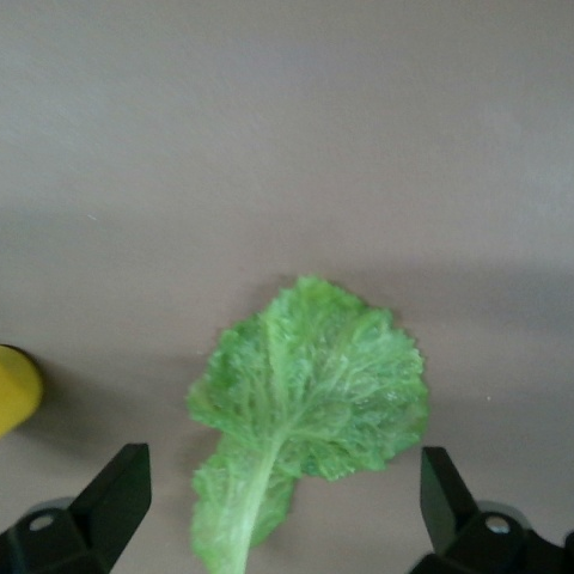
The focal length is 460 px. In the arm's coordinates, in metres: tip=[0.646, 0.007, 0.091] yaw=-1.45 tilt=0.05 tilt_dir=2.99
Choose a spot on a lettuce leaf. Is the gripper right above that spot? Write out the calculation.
Lettuce leaf: at (310, 388)
Going straight down, the gripper lands at: (298, 383)
Offset right in the image ≈ 0.006 m
Offset up in the image ≈ -0.004 m
Image right, in the arm's axes = (cos(yaw), sin(yaw)) = (cos(-1.45), sin(-1.45)) = (0.121, -0.993)
Image up, in the arm's axes = (-sin(yaw), cos(yaw)) = (0.993, 0.121)
Move = offset right × image right + offset up × image up = 0.006 × (0.121, -0.993) + (-0.004) × (0.993, 0.121) = (-0.003, -0.006) m
Target = tip + move = (0.646, 0.007) + (-0.003, -0.006) = (0.643, 0.001) m
Distance to move = √((-0.003)² + (-0.006)²) = 0.007 m
Lined up (within 0.02 m)? 0.007 < 0.02, so yes
